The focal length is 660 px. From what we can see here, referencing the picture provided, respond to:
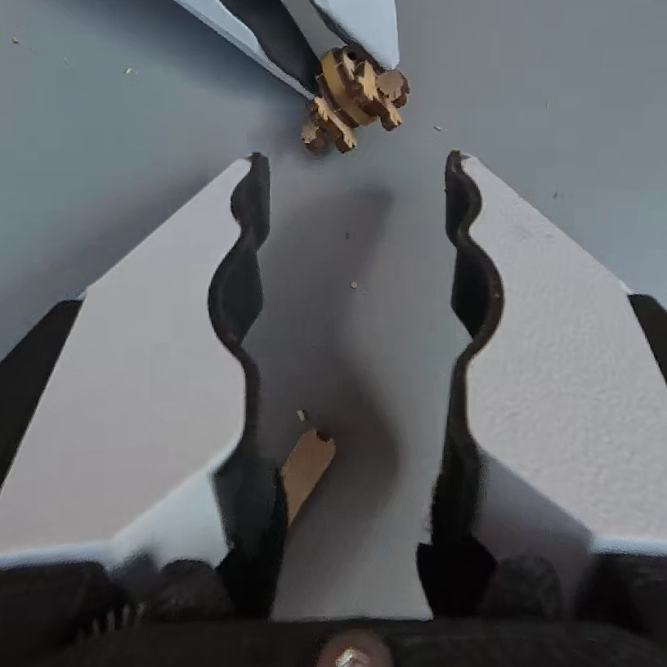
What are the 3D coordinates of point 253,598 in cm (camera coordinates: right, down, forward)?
(-1.6, 5.3, 15.4)

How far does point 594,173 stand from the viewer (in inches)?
6.73

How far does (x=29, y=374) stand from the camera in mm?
85

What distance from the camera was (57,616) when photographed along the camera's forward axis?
0.212ft

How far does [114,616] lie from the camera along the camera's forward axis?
7.2cm

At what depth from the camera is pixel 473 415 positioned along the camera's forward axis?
78 millimetres

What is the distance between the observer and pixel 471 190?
115 mm

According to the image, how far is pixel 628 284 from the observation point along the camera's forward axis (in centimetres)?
16.7

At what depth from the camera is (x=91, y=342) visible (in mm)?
89

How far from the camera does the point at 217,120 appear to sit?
168mm

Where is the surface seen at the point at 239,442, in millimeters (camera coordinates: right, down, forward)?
(-10, 11, 77)
